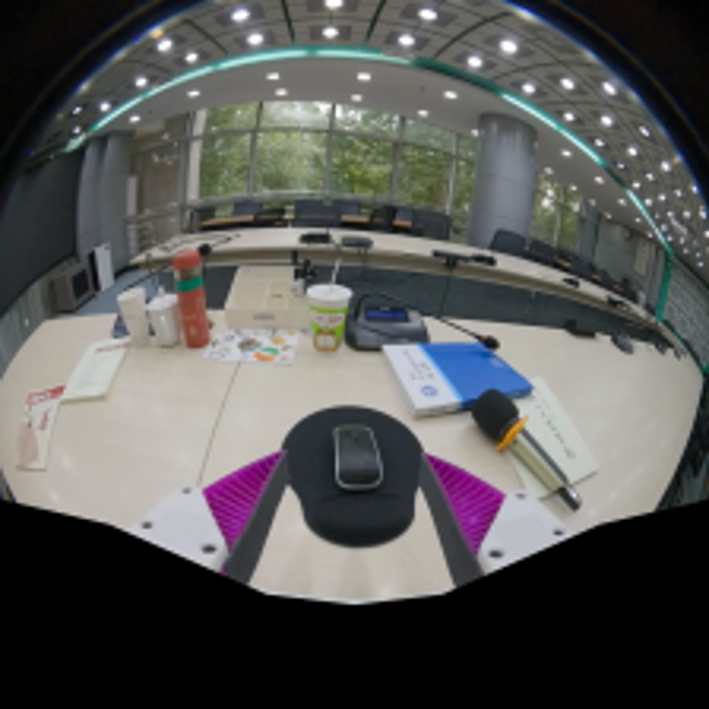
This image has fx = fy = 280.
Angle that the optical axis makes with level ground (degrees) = 33
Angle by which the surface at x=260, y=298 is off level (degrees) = 29
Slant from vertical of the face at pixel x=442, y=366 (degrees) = 88
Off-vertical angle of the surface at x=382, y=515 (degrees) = 87
